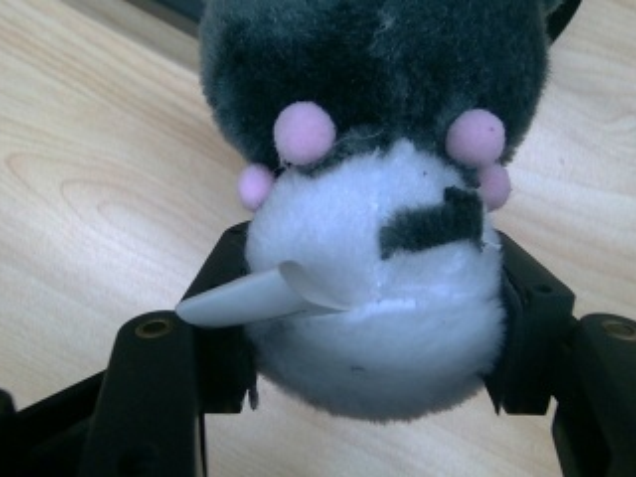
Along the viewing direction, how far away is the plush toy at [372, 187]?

0.058 metres

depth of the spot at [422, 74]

0.059 metres

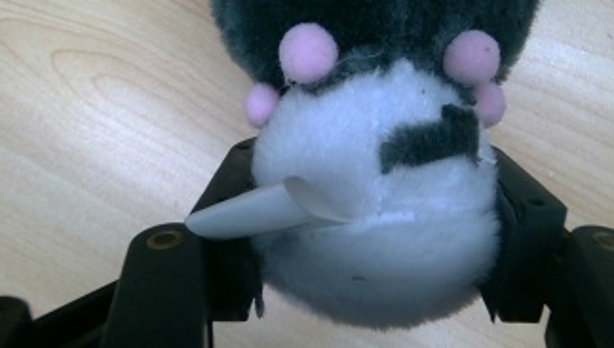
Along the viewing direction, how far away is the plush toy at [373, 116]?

0.056 metres

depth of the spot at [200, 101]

0.181 metres

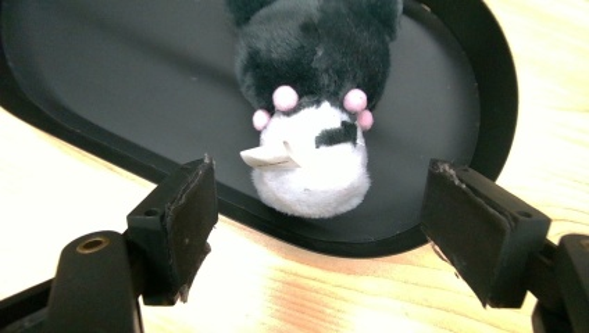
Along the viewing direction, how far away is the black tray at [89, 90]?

0.178 metres

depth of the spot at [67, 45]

0.180 metres

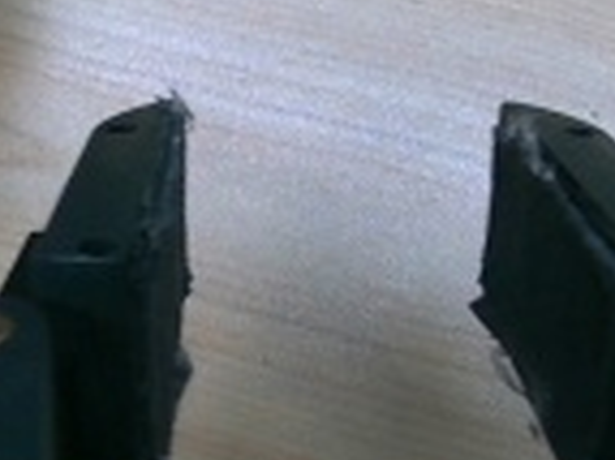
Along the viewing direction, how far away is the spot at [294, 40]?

0.140 metres

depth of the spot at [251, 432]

0.123 metres

